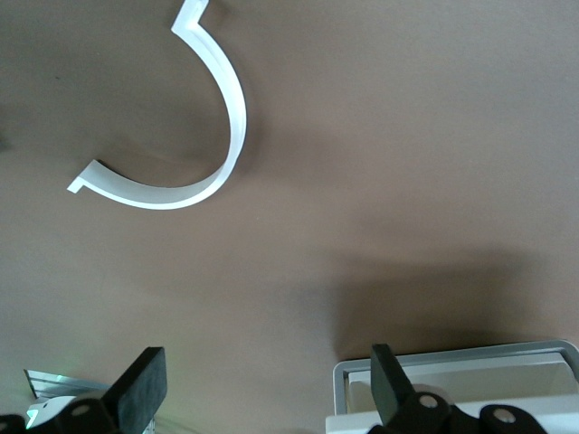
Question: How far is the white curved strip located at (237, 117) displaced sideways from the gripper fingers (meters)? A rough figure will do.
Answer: 0.03 metres left

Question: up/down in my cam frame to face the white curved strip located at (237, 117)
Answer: up

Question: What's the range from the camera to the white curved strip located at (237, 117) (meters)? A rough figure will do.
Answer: 0.26 metres

